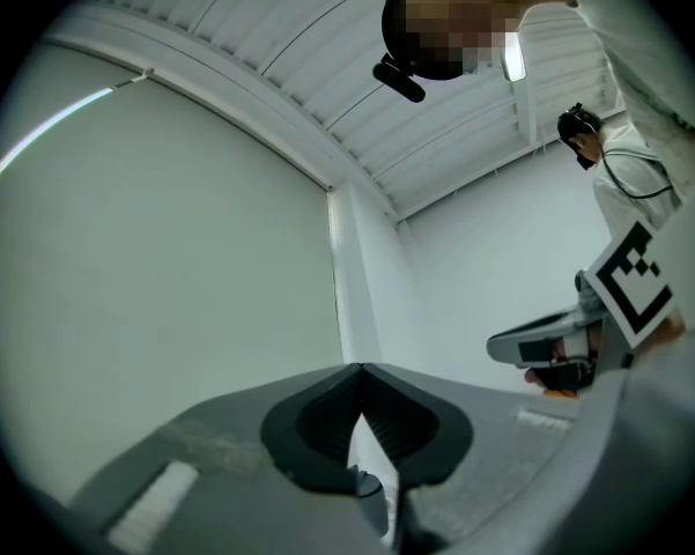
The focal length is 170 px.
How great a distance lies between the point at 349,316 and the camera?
912mm

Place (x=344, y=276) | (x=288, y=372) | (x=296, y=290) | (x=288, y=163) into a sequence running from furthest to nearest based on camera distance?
(x=288, y=163) → (x=344, y=276) → (x=296, y=290) → (x=288, y=372)

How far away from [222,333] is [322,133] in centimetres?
147.1

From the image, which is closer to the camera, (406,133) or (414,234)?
(406,133)

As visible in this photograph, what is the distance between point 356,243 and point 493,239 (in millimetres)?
1340

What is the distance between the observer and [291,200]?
1.03 meters

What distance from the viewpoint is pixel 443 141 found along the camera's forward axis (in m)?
1.32

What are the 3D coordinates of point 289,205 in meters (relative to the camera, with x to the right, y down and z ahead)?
(-0.356, -0.441, 0.997)

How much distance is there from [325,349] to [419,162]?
75.45 inches

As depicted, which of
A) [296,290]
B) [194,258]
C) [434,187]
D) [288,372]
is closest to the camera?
[194,258]

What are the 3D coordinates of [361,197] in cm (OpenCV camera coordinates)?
(11.9, -70.8, 144.8)

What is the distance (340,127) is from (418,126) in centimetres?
70.5

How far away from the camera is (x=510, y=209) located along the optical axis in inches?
49.32

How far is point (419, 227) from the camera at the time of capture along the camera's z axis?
1.88 metres

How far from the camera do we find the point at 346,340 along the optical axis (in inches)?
34.34

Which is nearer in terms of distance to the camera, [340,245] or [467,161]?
[340,245]

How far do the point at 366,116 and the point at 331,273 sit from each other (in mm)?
1367

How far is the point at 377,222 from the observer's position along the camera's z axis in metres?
1.49

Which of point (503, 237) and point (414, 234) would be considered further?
point (414, 234)

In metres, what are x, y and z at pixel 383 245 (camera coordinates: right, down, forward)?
(0.284, -0.253, 1.352)

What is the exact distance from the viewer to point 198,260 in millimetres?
500

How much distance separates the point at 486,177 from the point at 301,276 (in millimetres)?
2197

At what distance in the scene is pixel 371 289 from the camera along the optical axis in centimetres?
91.0
